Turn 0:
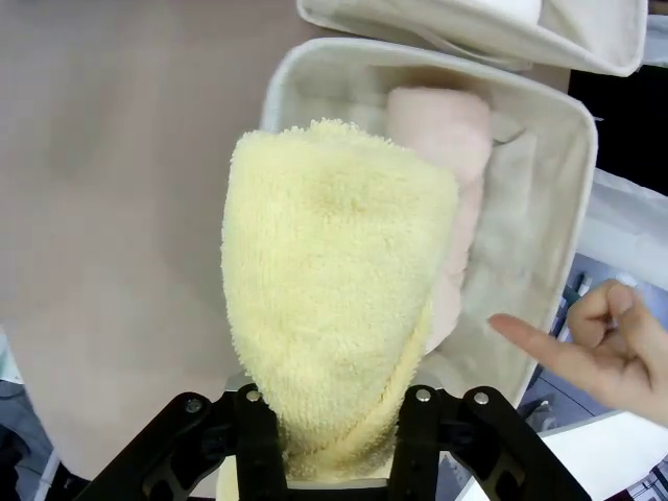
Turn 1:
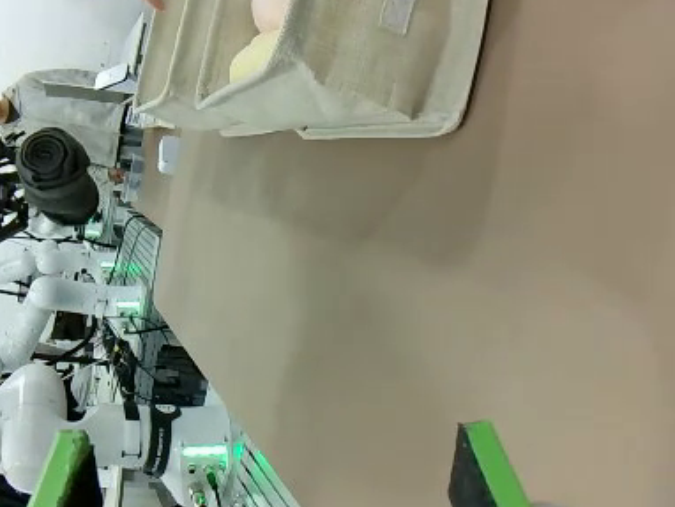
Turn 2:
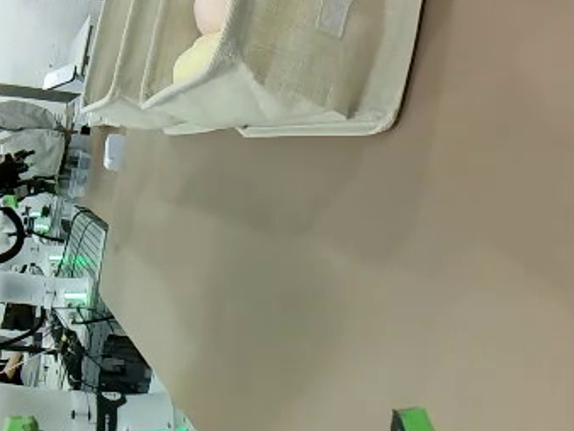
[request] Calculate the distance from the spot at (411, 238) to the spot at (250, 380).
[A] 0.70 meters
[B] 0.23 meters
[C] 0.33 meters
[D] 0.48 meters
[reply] [B] 0.23 meters
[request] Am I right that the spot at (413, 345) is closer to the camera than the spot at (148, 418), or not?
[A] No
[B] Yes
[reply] [B] Yes
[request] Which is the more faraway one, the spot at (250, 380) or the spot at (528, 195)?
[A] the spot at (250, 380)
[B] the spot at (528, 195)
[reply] [A] the spot at (250, 380)
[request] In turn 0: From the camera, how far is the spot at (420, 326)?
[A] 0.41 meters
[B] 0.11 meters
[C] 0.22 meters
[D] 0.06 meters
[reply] [B] 0.11 meters
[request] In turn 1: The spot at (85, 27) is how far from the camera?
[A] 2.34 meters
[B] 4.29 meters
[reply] [B] 4.29 meters
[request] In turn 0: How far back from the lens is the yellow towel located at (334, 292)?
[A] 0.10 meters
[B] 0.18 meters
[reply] [A] 0.10 meters
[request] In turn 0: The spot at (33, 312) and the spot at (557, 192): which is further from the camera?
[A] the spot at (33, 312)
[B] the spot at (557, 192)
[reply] [A] the spot at (33, 312)
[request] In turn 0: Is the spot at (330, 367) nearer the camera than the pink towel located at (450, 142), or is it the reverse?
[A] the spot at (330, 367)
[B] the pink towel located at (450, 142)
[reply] [A] the spot at (330, 367)
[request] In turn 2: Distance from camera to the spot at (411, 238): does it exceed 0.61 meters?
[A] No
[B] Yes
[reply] [A] No
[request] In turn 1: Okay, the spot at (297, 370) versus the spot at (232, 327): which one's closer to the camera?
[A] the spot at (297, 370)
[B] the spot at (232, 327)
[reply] [A] the spot at (297, 370)
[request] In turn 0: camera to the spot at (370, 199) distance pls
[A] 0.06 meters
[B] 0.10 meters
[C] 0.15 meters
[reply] [B] 0.10 meters
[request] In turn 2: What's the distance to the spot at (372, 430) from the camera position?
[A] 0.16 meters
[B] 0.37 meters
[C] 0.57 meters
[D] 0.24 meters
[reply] [B] 0.37 meters
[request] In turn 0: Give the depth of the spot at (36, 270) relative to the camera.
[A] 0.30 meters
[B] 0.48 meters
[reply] [A] 0.30 meters
